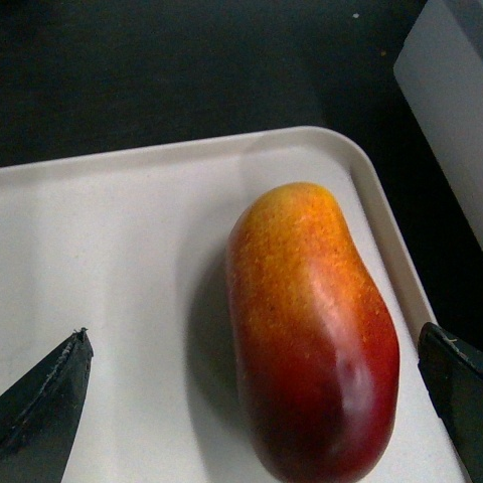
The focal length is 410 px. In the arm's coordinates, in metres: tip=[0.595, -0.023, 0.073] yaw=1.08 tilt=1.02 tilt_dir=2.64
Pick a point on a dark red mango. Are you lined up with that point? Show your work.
Dark red mango: pixel (313, 336)
Going straight down, the gripper lands at: (245, 371)
Error right in the image ≈ 0.023 m
Error up in the image ≈ 0.009 m
Image right, in the arm's axes = (cos(yaw), sin(yaw)) = (cos(1.08), sin(1.08)) = (0.471, 0.882)
Image up, in the arm's axes = (-sin(yaw), cos(yaw)) = (-0.882, 0.471)
Move = error right × image right + error up × image up = 0.023 × (0.471, 0.882) + 0.009 × (-0.882, 0.471) = (0.003, 0.025) m
New position = tip + move = (0.595, -0.023) + (0.003, 0.025) = (0.598, 0.002) m
Length of the move = √(0.003² + 0.025²) = 0.025 m
Lined up (within 0.02 m)? 0.025 ≥ 0.02, so no
